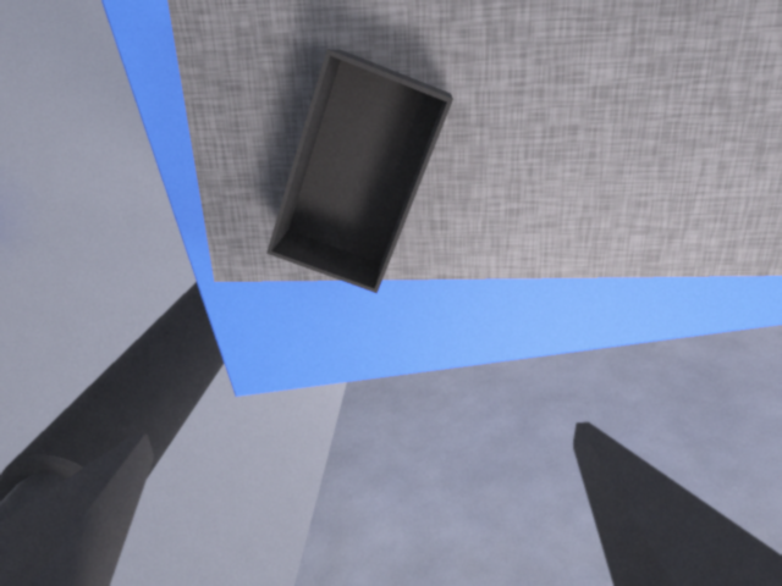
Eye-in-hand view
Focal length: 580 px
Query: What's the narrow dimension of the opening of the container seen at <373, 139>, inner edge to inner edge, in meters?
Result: 0.060 m
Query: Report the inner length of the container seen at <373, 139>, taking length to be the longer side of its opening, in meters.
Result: 0.105 m
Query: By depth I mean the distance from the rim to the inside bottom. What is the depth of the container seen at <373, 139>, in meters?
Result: 0.041 m
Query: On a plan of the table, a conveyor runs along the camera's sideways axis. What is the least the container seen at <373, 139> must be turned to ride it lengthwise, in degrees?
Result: 70 degrees
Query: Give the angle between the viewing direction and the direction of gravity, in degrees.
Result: 23 degrees
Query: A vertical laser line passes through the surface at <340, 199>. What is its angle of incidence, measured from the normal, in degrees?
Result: 0 degrees
